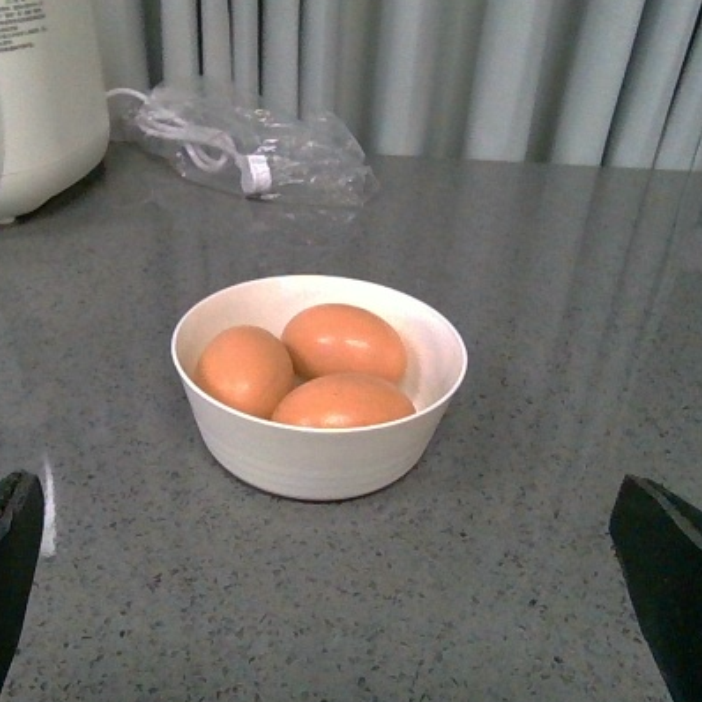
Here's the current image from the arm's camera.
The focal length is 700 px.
Prompt: In gripper-forward terms, how far away is the white bowl near (306, 463) from the tips?
Response: 12.0cm in the pointing direction.

